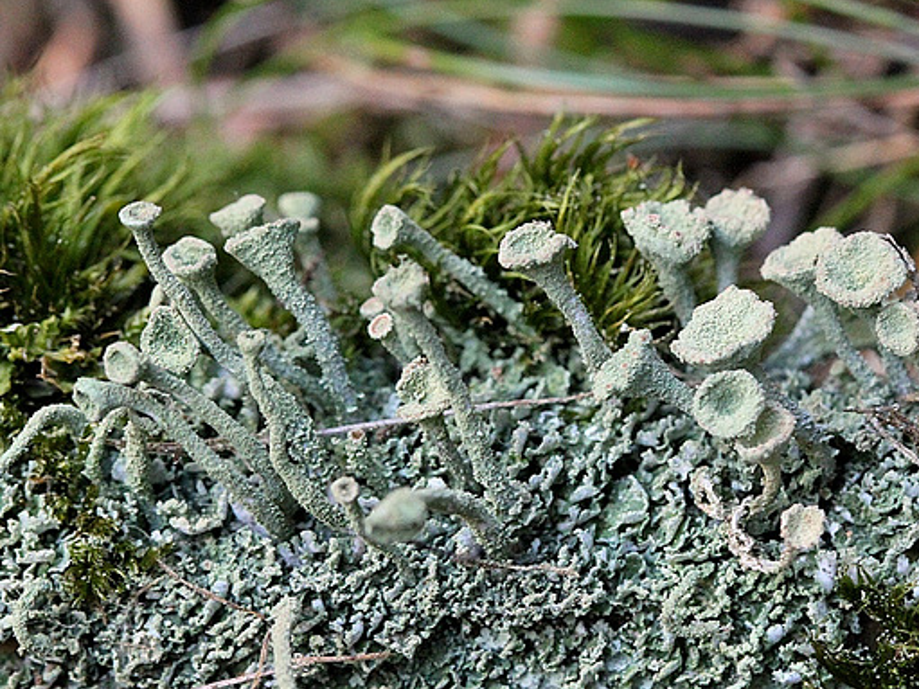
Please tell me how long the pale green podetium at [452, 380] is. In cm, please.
I'd put the pale green podetium at [452, 380] at 2.0 centimetres.
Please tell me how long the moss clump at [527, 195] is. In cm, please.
I'd put the moss clump at [527, 195] at 2.5 centimetres.
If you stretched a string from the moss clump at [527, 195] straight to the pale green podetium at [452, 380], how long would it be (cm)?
Just about 2.5 centimetres.
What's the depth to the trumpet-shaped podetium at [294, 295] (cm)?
12.3 centimetres or so.
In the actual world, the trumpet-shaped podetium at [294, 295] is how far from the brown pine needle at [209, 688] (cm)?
~2.8 centimetres
